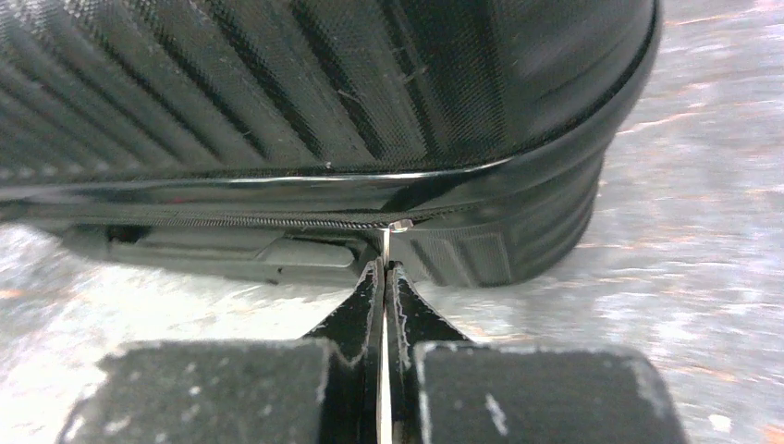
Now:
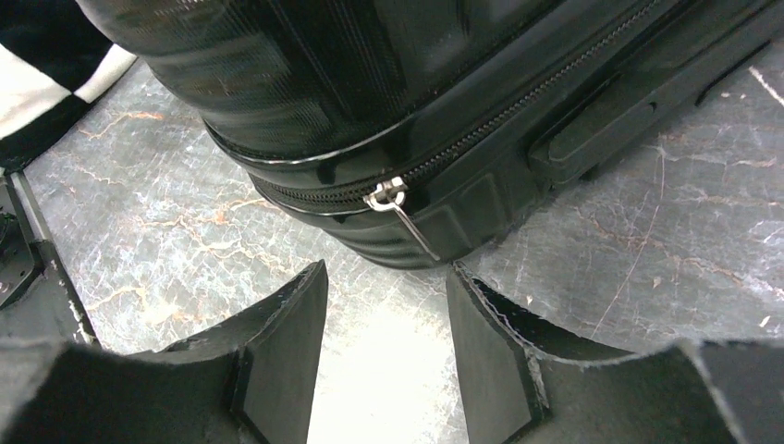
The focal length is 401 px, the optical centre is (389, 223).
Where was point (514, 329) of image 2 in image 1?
on the gripper
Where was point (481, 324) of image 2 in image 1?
on the gripper
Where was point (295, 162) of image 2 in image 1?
moved
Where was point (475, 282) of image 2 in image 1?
on the gripper
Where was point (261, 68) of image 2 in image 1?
moved
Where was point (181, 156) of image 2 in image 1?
[46, 337]
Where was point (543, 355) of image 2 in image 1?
on the gripper
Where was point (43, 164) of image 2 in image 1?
out of view
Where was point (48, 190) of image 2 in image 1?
out of view
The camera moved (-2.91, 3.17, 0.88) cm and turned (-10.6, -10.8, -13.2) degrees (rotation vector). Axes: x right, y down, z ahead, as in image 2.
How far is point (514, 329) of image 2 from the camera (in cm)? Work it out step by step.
In image 1: it moves with the camera, so can't triangulate
Estimated depth ≈ 8.3 cm
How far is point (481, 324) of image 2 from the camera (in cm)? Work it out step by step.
In image 1: it moves with the camera, so can't triangulate
Estimated depth ≈ 9.2 cm
